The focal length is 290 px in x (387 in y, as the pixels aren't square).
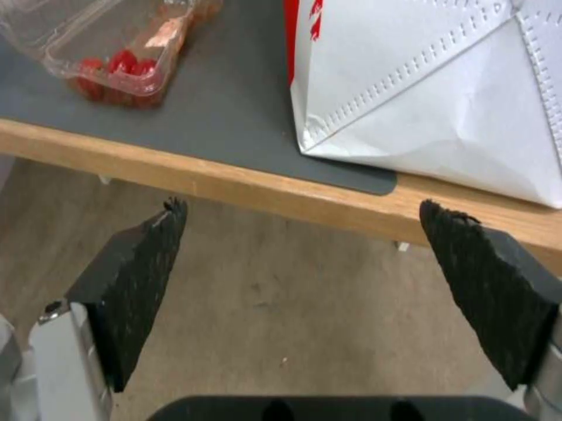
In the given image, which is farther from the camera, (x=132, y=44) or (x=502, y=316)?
(x=132, y=44)

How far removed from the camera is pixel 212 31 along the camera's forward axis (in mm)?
341

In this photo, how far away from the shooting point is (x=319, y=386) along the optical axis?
868 mm

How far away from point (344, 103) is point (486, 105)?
8.4 cm

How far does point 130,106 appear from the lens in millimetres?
259

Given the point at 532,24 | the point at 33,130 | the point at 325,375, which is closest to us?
the point at 532,24

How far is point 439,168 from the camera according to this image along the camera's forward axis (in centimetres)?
20.1

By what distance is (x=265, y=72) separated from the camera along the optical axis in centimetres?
29.9

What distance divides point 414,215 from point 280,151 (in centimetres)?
10.9

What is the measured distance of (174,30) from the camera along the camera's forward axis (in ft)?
0.979

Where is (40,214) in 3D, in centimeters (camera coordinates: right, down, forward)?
(-96.3, 1.5, 112.4)

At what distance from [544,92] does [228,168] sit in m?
0.203

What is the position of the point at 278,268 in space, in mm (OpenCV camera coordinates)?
(-18, 162, 1063)

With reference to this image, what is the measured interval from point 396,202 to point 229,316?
839 millimetres

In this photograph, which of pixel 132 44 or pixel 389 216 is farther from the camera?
pixel 132 44

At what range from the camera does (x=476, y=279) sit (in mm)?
91

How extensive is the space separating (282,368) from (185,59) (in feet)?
2.522

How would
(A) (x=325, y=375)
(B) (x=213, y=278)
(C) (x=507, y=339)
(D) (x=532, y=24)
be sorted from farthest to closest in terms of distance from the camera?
1. (B) (x=213, y=278)
2. (A) (x=325, y=375)
3. (D) (x=532, y=24)
4. (C) (x=507, y=339)

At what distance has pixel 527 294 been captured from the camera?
75mm

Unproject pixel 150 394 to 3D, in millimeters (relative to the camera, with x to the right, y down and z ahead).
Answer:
(-390, 408, 834)

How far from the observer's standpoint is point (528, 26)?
14.7 centimetres

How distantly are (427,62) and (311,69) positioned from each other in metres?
0.071

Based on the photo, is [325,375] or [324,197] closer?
[324,197]
